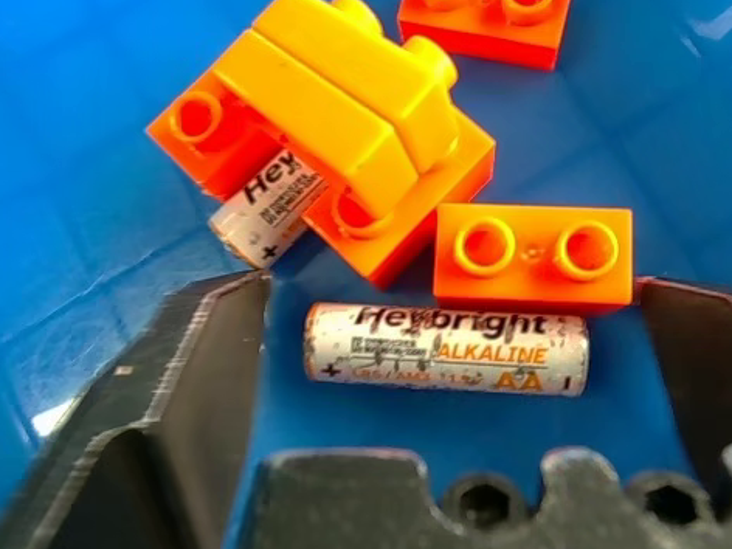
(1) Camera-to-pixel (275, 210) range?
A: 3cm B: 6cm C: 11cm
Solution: C
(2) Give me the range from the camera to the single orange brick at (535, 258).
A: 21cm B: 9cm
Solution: B
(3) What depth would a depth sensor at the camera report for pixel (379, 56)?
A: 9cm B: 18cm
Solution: A
